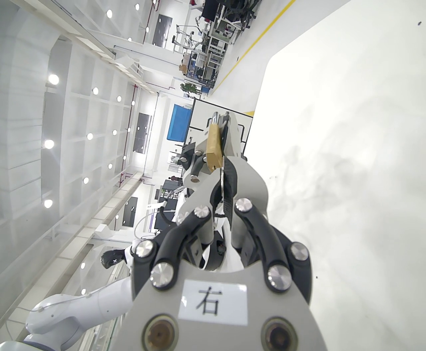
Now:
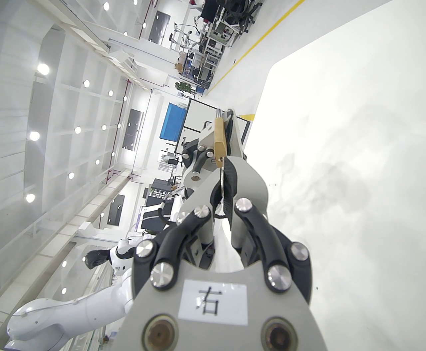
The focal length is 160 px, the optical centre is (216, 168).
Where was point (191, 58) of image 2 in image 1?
[194, 58]
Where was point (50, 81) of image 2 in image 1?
[60, 91]
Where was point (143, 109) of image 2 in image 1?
[151, 112]
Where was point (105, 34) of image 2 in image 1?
[110, 41]
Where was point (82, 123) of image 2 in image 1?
[93, 129]
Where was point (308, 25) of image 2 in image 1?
[311, 15]
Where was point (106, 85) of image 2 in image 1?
[114, 91]
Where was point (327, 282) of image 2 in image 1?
[331, 276]
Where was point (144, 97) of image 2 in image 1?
[151, 100]
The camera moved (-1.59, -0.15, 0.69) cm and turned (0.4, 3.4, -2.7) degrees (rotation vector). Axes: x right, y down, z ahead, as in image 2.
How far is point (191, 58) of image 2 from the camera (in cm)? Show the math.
Match in image 1: (194, 58)
Lens distortion: small
With the camera's turn undone = (194, 58) rotated by (-0.4, -3.4, 2.7) degrees = (190, 58)
Parallax in x = 190 - 191 = -1 px, too small to triangulate
Depth by eye ≈ 488.7 cm
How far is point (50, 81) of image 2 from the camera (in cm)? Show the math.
Match in image 1: (60, 91)
Lens distortion: too large to triangulate
Depth by eye ≈ 295.5 cm
